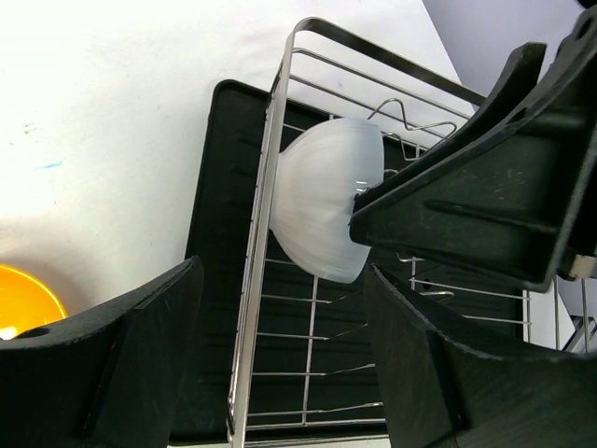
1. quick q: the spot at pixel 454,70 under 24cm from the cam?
No.
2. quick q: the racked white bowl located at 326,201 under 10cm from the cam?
No.
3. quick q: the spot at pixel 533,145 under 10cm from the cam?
No.
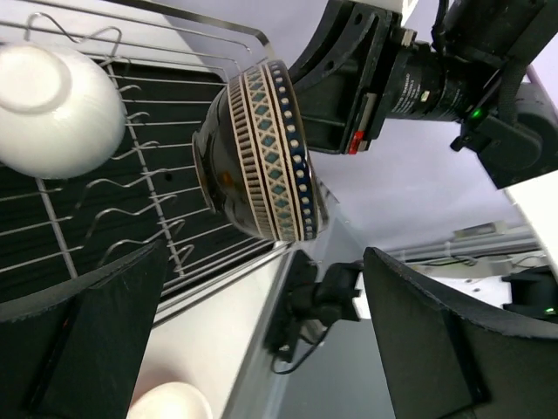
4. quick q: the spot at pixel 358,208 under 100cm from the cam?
Yes.
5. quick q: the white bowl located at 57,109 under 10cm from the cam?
No.
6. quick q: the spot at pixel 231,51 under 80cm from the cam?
Yes.
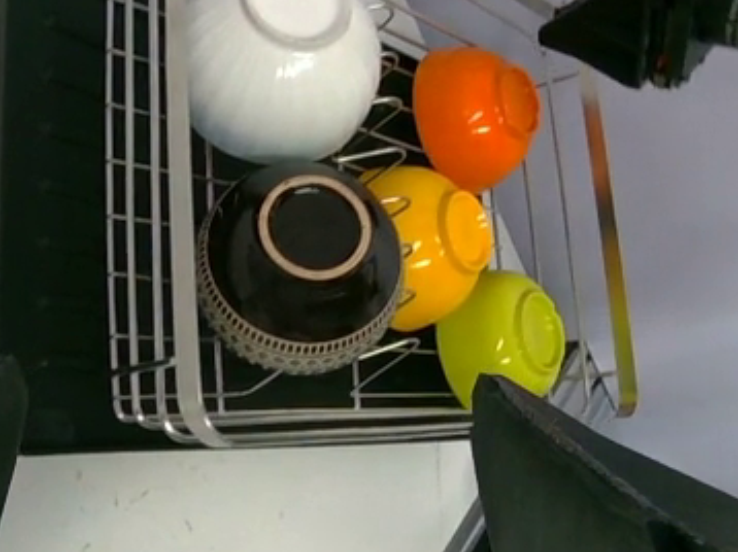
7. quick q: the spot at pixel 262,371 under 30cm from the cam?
No.
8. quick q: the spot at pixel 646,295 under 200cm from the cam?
Yes.
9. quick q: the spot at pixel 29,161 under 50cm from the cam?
Yes.
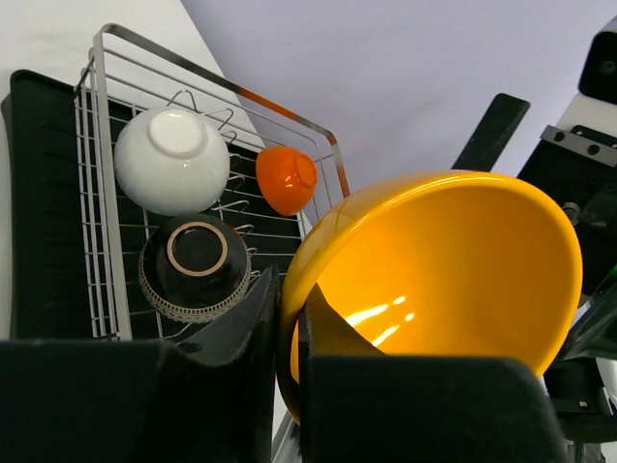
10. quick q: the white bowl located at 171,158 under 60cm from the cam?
Yes.
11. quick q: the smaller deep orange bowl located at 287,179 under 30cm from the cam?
No.
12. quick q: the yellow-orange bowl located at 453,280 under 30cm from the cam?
Yes.
